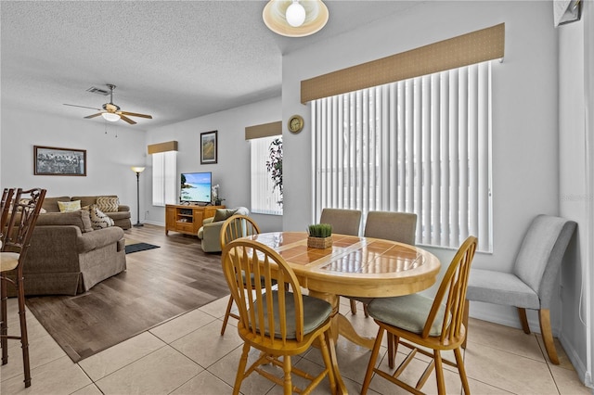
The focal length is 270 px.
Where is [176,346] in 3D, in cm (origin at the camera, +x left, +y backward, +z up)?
(87, -192, -108)

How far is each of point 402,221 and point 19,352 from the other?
9.78 ft

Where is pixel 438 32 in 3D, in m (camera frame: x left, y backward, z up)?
(-1.29, -2.43, 1.50)

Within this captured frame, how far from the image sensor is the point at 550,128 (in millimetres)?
2021

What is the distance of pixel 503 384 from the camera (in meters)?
1.55

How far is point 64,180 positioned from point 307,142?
6.67 m

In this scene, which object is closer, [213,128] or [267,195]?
[267,195]

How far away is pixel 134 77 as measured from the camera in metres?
4.14

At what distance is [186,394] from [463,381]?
1.46 meters

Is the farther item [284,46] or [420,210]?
[284,46]

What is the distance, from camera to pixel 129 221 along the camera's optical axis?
6859 millimetres

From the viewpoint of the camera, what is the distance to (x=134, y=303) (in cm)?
262

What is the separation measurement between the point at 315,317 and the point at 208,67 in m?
3.77

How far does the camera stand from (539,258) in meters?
1.82

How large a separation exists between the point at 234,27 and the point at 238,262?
8.87 ft

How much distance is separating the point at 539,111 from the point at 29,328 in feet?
14.3

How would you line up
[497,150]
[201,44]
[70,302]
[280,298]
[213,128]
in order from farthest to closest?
[213,128]
[201,44]
[70,302]
[497,150]
[280,298]

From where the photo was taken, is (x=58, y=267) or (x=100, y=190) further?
(x=100, y=190)

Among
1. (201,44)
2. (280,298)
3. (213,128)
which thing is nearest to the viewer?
(280,298)

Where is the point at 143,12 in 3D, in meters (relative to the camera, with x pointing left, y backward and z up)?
(1.51, -2.62, 1.82)

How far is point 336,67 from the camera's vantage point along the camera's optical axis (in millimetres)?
3043

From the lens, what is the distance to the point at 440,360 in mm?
1243

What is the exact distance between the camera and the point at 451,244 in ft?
7.92
